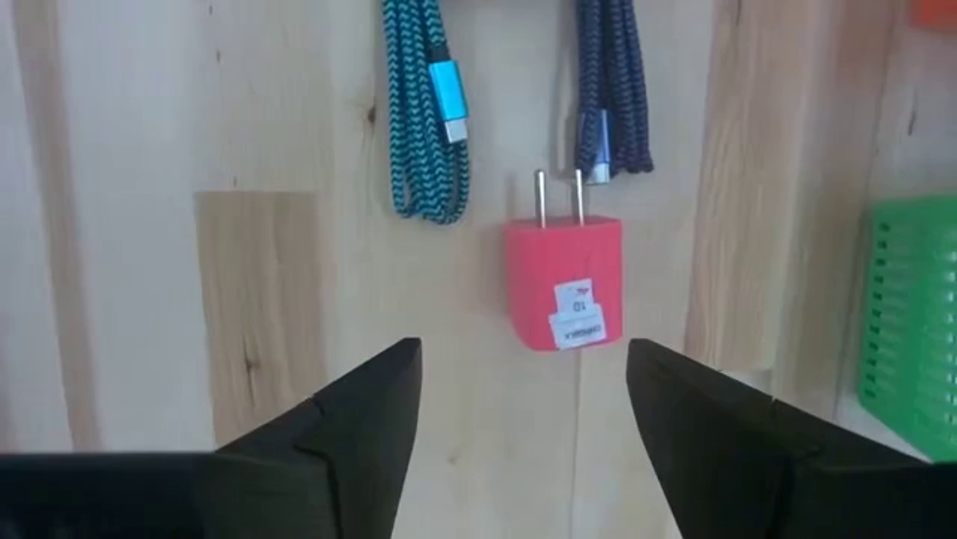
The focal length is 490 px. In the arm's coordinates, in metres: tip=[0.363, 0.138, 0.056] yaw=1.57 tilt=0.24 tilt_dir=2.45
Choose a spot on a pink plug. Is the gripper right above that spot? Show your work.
Pink plug: at (564, 280)
Where the gripper would land: (481, 292)
Error right in the picture ≈ 0.020 m
Error up in the picture ≈ 0.010 m
Picture right, in the arm's axes = (cos(yaw), sin(yaw)) = (cos(1.57), sin(1.57)) = (0.001, 1.000)
Picture up, in the arm's axes = (-sin(yaw), cos(yaw)) = (-1.000, 0.001)
Move = error right * picture right + error up * picture up = 0.020 * (0.001, 1.000) + 0.010 * (-1.000, 0.001) = (-0.010, 0.020) m
New position = tip + move = (0.363, 0.138) + (-0.010, 0.020) = (0.353, 0.158) m
Distance to move = sqrt((-0.010)^2 + 0.020^2) = 0.022 m
Lined up (within 0.02 m)? 0.022 >= 0.02, so no
